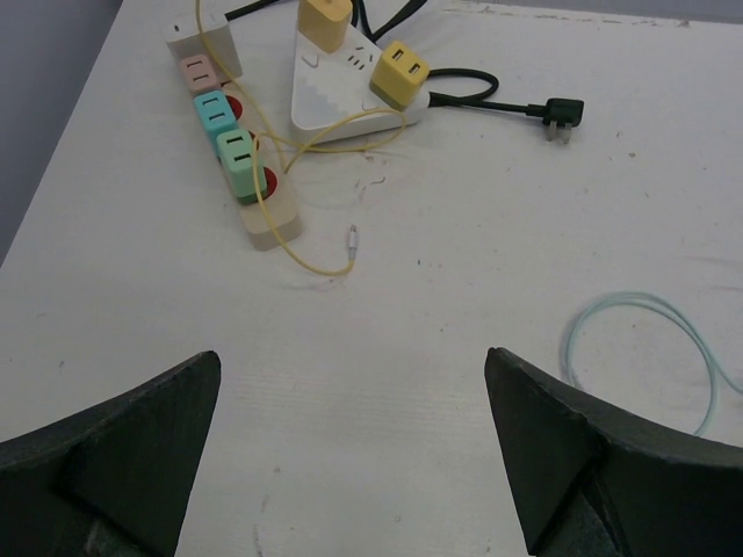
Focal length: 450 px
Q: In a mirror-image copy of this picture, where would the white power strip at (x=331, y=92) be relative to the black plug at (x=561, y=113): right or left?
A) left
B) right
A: B) right
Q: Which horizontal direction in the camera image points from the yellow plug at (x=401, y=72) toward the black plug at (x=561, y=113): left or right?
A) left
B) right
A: B) right
